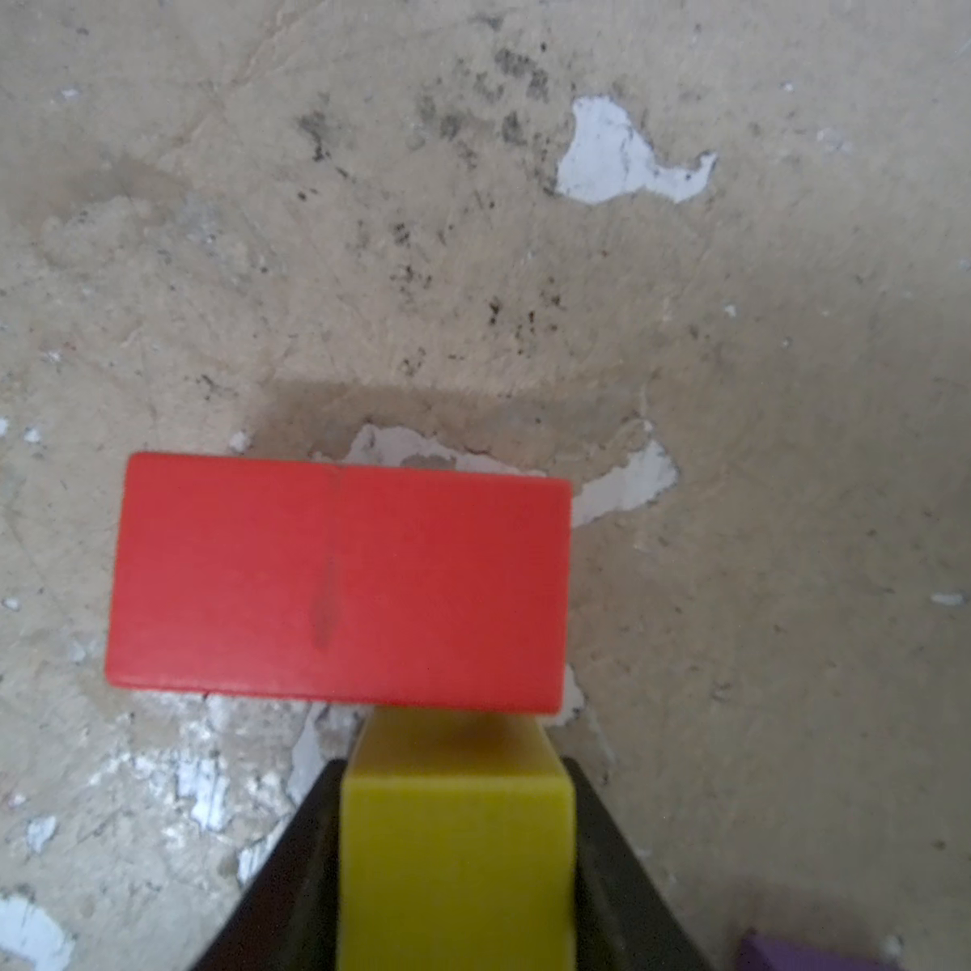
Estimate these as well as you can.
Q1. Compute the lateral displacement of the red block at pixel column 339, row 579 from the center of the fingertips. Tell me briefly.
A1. Probably 1.4 centimetres left.

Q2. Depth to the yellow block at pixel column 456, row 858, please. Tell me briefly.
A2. Close to 6.9 centimetres.

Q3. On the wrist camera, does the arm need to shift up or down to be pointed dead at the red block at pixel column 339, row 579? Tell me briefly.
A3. The gripper should go up.

